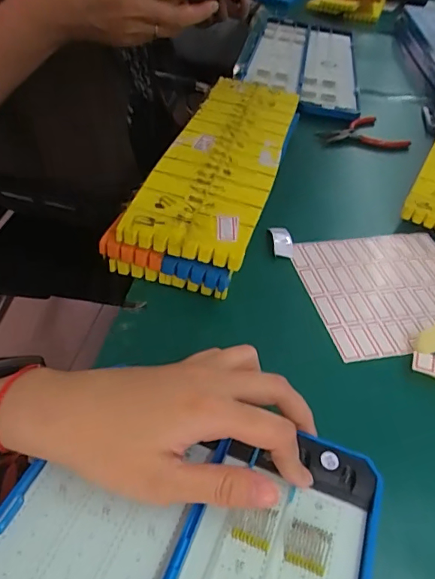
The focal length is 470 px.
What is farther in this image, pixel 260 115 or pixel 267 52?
pixel 267 52

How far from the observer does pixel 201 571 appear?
0.221 meters

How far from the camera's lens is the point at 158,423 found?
0.225 metres

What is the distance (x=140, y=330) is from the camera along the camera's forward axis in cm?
33.3

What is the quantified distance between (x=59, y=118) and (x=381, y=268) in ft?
1.780

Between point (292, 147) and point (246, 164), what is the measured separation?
152 millimetres

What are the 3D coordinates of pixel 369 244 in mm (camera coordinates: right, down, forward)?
(142, -42, 435)

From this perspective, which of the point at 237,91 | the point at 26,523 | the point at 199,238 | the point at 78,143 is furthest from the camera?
the point at 78,143

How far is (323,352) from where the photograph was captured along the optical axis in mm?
338

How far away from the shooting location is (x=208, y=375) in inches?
9.89

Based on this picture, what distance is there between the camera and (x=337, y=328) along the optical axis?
355 mm

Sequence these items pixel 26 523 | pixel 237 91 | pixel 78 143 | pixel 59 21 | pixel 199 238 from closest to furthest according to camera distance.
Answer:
pixel 26 523
pixel 199 238
pixel 59 21
pixel 237 91
pixel 78 143

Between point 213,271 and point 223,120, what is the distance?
22.3 cm

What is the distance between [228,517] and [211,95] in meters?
0.457

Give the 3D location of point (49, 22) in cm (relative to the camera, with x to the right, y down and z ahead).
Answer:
(-16.1, -25.8, 46.2)

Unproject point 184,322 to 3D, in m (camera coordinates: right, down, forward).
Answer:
(-0.024, 0.025, 0.344)

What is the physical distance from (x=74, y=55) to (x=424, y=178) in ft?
1.618

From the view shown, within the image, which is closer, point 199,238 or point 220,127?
point 199,238

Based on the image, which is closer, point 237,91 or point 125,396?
point 125,396

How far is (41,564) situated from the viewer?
0.710 ft

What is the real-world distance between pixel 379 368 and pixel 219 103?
13.83 inches

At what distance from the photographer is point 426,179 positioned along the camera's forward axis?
0.480m

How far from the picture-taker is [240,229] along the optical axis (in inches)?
14.46
